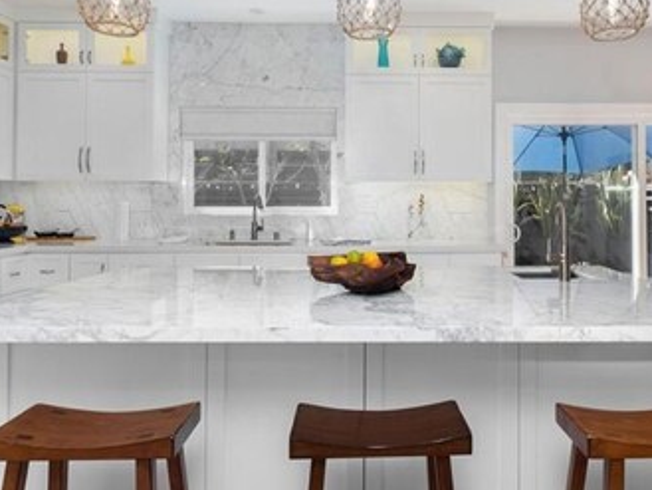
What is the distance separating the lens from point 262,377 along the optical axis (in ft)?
7.07

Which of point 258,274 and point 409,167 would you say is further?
point 409,167

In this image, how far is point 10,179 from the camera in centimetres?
498

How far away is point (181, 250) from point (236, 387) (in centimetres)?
274

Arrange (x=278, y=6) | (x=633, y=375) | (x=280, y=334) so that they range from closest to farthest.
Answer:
(x=280, y=334), (x=633, y=375), (x=278, y=6)

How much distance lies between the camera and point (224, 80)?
5.24m

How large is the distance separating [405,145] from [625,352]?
3.11 m

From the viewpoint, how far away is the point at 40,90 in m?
4.97

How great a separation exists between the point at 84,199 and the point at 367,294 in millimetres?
3740

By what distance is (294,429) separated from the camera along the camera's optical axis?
1.72m

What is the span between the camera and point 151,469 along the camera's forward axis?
163 centimetres

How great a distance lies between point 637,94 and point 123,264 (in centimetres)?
415

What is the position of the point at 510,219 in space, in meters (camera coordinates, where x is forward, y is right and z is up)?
(5.26, 1.46, 0.21)

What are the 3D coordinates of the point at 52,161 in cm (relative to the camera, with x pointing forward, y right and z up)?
(501, -196, 61)

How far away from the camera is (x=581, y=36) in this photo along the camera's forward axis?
520cm

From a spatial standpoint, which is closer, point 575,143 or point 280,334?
point 280,334

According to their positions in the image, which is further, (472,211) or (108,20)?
(472,211)

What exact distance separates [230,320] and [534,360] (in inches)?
37.8

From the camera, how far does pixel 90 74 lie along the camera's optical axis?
4956mm

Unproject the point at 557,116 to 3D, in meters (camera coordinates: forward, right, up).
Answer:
(5.24, 1.86, 1.03)

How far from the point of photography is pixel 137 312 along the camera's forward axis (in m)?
1.93

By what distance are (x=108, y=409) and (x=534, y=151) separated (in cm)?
415

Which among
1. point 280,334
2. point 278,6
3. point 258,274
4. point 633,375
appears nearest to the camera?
point 280,334
